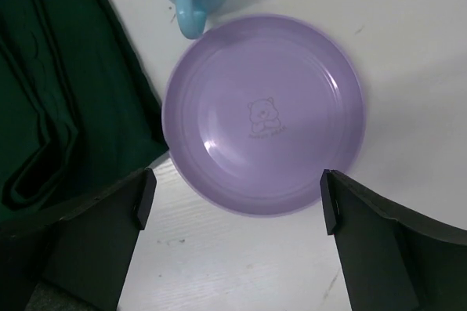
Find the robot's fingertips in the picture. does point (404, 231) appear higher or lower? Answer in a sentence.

Point (404, 231) is lower in the picture.

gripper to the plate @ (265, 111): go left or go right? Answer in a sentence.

To reach the plate, the hand has to go right.

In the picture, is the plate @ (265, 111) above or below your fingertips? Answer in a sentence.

In the picture, the plate @ (265, 111) is above the fingertips.

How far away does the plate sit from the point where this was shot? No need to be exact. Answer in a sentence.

The image puts the plate at a depth of 32 centimeters.

